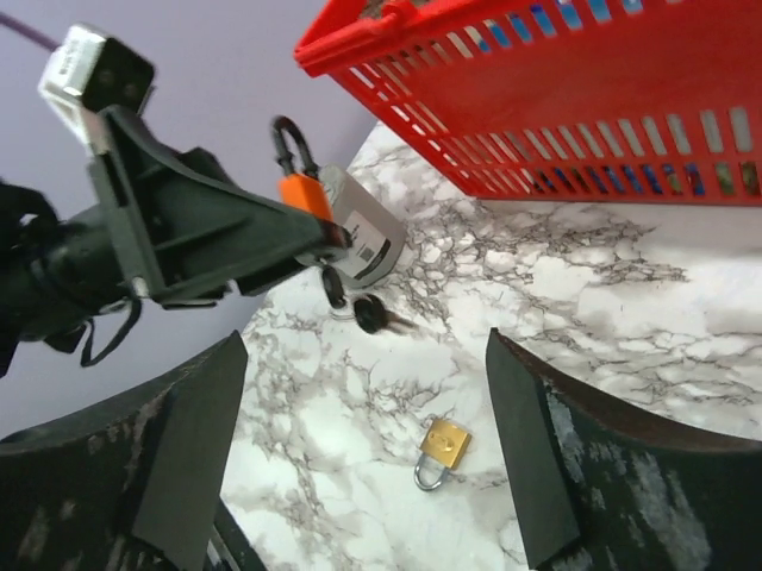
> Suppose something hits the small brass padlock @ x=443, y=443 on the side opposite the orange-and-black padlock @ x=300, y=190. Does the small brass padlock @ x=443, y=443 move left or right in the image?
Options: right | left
left
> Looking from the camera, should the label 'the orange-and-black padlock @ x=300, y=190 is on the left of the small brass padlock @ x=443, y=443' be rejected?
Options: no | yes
no
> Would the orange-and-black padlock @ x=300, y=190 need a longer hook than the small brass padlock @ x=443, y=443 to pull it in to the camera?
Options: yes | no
no
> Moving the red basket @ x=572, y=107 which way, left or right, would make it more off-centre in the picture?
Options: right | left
right
